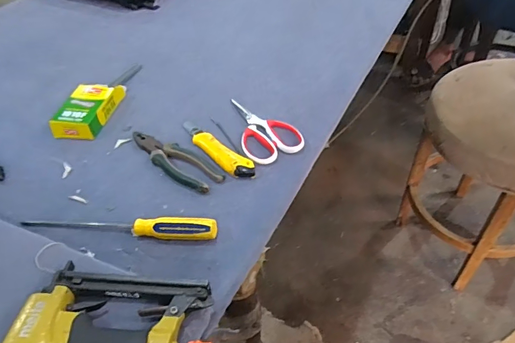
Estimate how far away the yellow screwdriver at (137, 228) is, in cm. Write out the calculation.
Edge pixels: (20, 223), (217, 223)
True size across the line of sight ≈ 27.2 cm
Size in pixels = 217 − 20 = 197 px
Focal length ≈ 400 px
Distance = focal length × true size ÷ size in pixels = 400 × 27.2 ÷ 197 = 55.2 cm
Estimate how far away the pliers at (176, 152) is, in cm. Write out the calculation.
Edge pixels: (132, 133), (209, 188)
True size across the line of sight ≈ 15.3 cm
Size in pixels = √((209 − 132)² + (188 − 133)²) = 95 px
Distance = focal length × true size ÷ size in pixels = 400 × 15.3 ÷ 95 = 64.4 cm
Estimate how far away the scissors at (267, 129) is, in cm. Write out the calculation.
Edge pixels: (231, 102), (301, 133)
True size across the line of sight ≈ 13.5 cm
Size in pixels = √((301 − 231)² + (133 − 102)²) = 77 px
Distance = focal length × true size ÷ size in pixels = 400 × 13.5 ÷ 77 = 70.1 cm
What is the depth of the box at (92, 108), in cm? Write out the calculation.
Edge pixels: (53, 136), (125, 86)
True size across the line of sight ≈ 16.1 cm
Size in pixels = √((125 − 53)² + (136 − 86)²) = 88 px
Distance = focal length × true size ÷ size in pixels = 400 × 16.1 ÷ 88 = 73.2 cm
